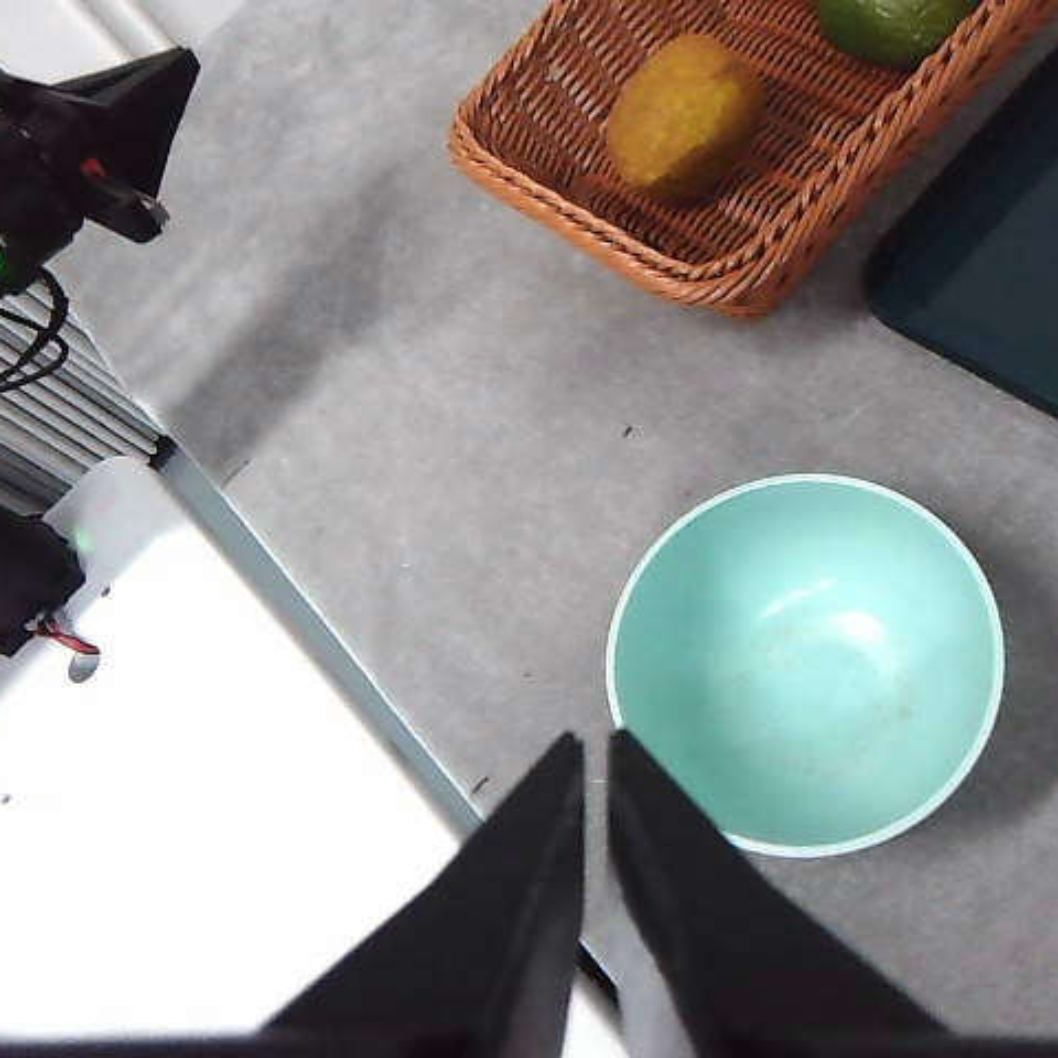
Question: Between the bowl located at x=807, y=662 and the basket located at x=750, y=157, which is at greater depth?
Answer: My answer is the basket.

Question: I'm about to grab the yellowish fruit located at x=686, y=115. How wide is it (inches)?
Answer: About 2.4 in.

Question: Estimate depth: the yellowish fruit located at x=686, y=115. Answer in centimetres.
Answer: Roughly 41.7 cm.

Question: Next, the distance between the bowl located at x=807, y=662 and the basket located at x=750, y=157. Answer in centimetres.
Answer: approx 23.8 cm

